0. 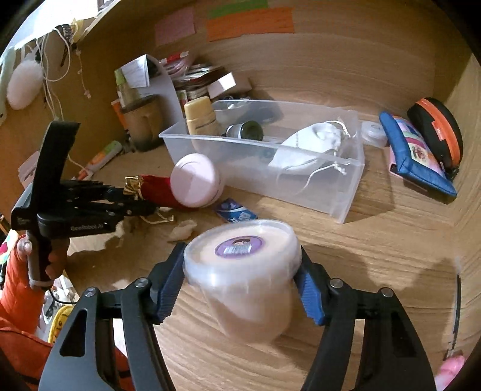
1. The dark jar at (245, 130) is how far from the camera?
26.5 cm
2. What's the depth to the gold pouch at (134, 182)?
19.9 cm
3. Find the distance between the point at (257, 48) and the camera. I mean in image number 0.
30.7 cm
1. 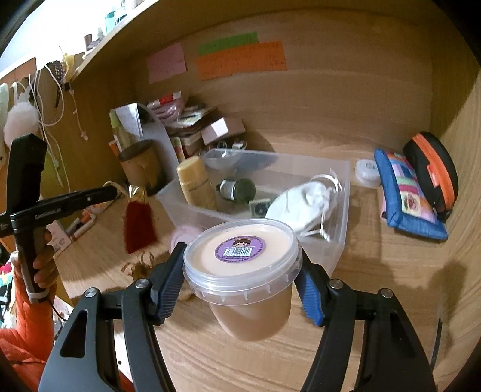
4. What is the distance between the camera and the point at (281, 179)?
33.2 cm
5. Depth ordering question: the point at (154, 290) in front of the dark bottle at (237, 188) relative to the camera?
Yes
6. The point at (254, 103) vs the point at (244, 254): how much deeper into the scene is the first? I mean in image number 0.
20.8 cm
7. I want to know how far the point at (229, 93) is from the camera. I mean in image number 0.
36.3 cm
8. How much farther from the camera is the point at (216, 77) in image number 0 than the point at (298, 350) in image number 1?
24.2 cm
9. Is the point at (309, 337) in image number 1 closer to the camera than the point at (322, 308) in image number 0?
No
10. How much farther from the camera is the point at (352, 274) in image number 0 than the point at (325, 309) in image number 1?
7.7 cm
